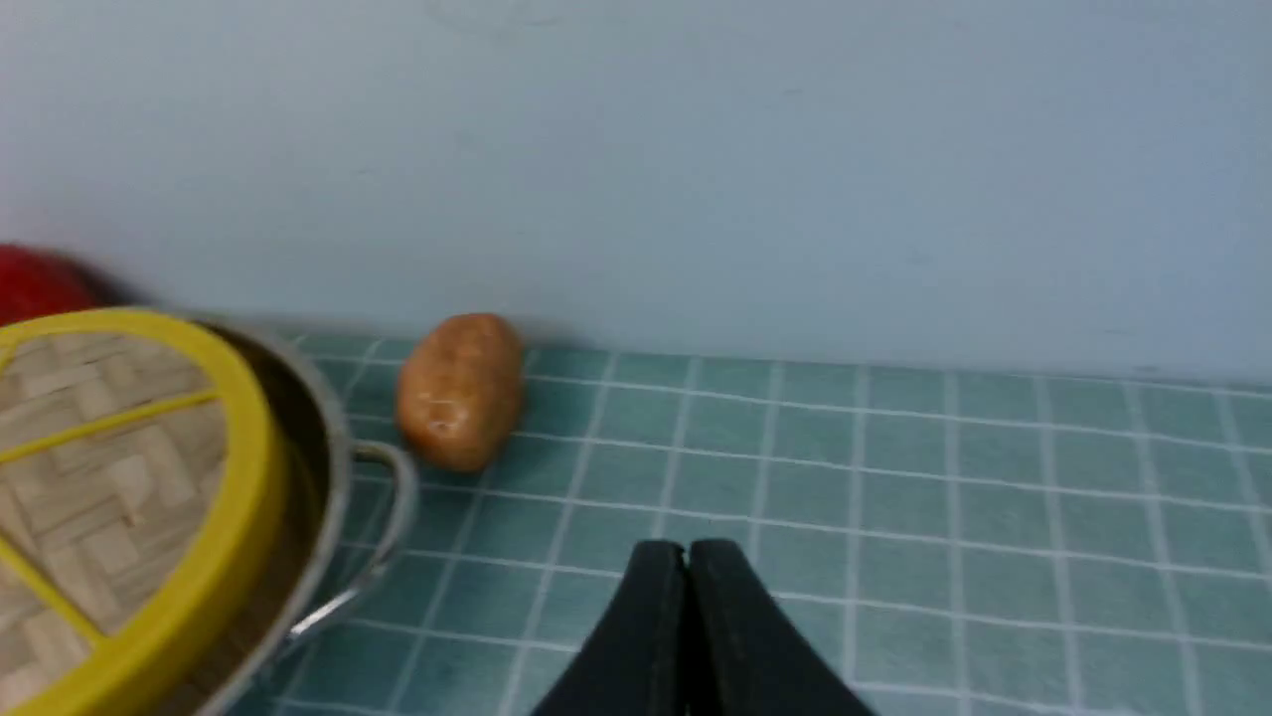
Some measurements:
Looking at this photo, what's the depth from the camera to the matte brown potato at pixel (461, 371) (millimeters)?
449 mm.
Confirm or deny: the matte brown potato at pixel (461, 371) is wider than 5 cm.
Yes.
